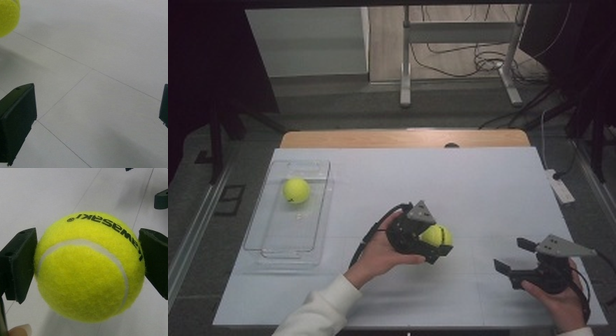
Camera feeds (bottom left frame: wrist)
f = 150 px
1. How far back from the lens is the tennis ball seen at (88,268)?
71 mm.
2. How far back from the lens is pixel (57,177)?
262 mm.
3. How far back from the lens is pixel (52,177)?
259 mm.
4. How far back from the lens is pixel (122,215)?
247 mm.
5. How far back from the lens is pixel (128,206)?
260 mm.
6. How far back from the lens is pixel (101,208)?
246 mm.
